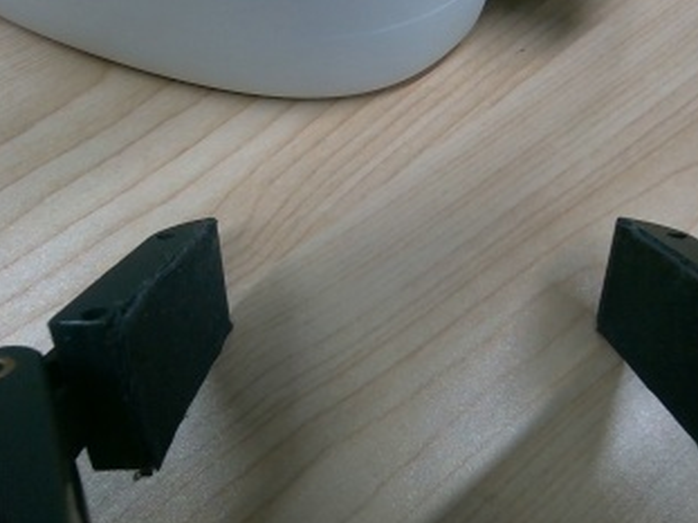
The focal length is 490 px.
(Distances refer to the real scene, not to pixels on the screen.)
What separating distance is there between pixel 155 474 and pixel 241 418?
18 millimetres

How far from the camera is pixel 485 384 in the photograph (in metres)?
0.096

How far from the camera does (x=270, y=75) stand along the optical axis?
117 mm

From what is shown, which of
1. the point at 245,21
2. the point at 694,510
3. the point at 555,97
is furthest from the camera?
the point at 555,97

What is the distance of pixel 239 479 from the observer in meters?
0.091

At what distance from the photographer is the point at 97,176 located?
4.74 inches

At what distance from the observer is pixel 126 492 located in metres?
0.091

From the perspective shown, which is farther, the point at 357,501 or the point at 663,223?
the point at 663,223

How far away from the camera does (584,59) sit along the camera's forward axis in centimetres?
13.0

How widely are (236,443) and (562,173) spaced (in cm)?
9.4

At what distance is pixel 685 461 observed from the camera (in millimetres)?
87

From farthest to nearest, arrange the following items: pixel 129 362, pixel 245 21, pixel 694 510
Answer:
pixel 245 21, pixel 694 510, pixel 129 362

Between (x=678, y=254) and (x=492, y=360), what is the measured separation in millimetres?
40

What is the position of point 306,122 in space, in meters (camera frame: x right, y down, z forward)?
(-0.011, -0.035, 0.125)

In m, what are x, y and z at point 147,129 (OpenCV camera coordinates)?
(-0.050, -0.033, 0.126)

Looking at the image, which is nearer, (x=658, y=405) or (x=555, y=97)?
(x=658, y=405)

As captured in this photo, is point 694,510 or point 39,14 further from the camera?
point 39,14

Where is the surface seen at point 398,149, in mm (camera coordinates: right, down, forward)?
(12, -28, 120)

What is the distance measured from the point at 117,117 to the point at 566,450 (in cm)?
12.9

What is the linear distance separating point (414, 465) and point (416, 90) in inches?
3.60

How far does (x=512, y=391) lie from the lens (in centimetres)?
9.5

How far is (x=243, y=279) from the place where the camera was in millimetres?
108

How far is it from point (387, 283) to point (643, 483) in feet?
0.204
